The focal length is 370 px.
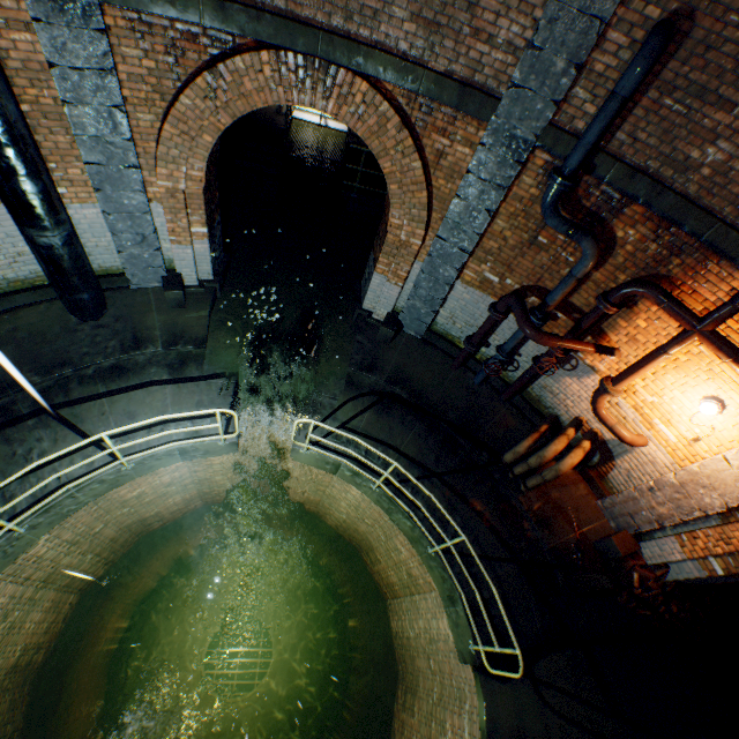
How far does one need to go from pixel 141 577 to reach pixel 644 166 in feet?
50.9

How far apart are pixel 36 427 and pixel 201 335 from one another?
291cm

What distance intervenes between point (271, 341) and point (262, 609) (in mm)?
12026

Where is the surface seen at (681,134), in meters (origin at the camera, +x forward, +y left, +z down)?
(4.32, -3.65, -2.75)

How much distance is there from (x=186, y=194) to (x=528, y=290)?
6.09 m

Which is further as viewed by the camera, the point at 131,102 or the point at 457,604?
the point at 457,604

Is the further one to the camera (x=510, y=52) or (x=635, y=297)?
(x=635, y=297)

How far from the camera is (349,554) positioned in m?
11.6

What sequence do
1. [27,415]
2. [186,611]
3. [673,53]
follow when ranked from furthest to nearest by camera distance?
[186,611], [27,415], [673,53]

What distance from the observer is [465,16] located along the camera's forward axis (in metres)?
4.39

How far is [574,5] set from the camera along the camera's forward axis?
12.9ft

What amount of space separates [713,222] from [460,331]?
4201 mm

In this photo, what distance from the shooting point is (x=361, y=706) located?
11.2m

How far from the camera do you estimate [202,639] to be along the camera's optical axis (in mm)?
13305

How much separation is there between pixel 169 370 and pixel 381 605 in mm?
8665

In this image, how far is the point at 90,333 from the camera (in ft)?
22.0

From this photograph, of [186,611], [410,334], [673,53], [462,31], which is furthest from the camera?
[186,611]

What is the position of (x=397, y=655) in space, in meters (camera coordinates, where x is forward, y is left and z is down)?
(9.42, -0.72, 7.29)

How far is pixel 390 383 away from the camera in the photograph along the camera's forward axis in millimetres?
7867

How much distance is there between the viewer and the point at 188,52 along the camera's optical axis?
470 cm

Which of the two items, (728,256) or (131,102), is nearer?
(728,256)

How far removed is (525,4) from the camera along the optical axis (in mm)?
4188

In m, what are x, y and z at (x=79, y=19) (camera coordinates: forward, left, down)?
(4.06, 3.19, -3.85)
